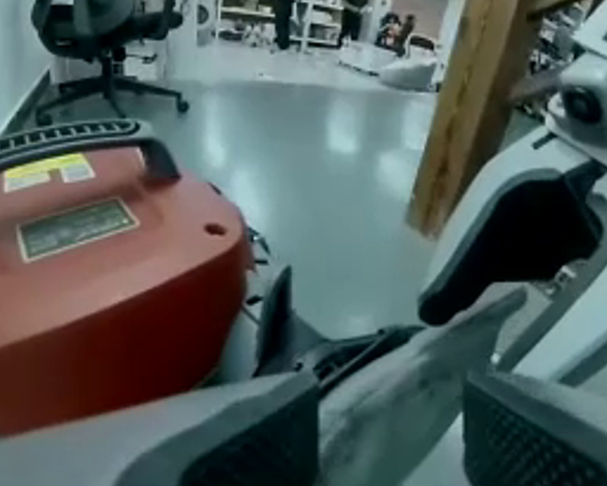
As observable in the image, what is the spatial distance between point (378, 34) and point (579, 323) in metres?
5.991

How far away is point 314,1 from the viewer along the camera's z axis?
16.230 feet

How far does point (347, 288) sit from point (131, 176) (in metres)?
0.640

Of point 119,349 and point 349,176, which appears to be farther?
point 349,176

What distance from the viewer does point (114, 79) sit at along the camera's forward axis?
5.071ft

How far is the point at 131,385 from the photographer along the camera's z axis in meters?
0.158

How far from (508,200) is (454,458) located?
0.516m

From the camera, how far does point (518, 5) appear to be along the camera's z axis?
602mm

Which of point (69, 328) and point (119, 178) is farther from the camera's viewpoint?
point (119, 178)

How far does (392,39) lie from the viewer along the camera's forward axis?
4.912 m

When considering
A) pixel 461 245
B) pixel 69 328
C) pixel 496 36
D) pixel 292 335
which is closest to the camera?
pixel 69 328

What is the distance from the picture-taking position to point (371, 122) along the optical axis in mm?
2040

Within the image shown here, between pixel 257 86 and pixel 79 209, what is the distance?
2401 mm

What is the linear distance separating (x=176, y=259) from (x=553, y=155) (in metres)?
0.184

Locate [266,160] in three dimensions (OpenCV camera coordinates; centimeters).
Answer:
(-14.5, -31.2, 135.9)

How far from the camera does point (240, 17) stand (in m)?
5.025

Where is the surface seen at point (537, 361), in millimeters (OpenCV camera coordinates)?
(78, 44, 105)

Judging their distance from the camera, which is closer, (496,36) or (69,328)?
(69,328)

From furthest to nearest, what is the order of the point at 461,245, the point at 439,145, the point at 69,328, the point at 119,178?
the point at 439,145 → the point at 119,178 → the point at 461,245 → the point at 69,328

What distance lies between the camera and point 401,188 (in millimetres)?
1319

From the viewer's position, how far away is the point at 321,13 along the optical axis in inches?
198.72

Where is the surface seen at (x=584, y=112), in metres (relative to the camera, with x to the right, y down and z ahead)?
(0.111, -0.051, 0.108)

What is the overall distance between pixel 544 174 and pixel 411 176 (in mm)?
1348
